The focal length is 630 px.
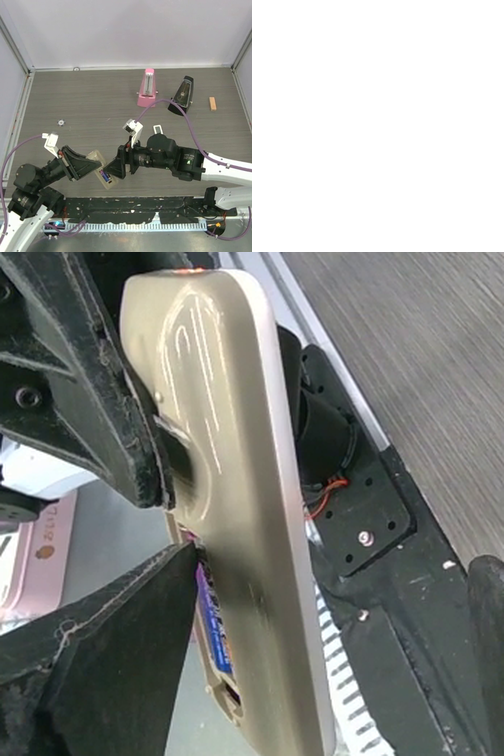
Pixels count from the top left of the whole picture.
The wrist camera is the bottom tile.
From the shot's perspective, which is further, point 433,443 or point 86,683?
point 433,443

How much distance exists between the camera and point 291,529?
139 mm

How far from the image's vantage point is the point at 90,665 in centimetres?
9.2

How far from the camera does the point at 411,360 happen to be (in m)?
0.458

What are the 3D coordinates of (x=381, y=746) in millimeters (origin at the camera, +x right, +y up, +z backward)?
(83, -154, -392)

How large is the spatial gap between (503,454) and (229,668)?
0.283 meters

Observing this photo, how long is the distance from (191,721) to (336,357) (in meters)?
0.320

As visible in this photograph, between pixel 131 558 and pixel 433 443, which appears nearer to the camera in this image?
pixel 433 443

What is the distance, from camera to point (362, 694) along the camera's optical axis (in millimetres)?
411

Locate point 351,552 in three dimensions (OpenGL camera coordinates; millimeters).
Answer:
(72, -34, -443)

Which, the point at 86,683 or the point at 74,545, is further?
the point at 74,545

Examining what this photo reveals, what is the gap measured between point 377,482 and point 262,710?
0.985 feet

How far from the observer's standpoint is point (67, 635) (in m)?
0.095

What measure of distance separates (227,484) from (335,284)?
0.453m

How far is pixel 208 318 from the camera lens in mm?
120

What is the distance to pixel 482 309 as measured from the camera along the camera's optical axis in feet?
1.393

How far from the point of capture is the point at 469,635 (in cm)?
37.2

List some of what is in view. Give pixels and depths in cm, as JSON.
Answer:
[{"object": "battery", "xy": [209, 613], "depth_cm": 16.8}, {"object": "remote control", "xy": [233, 464], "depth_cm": 13.2}]
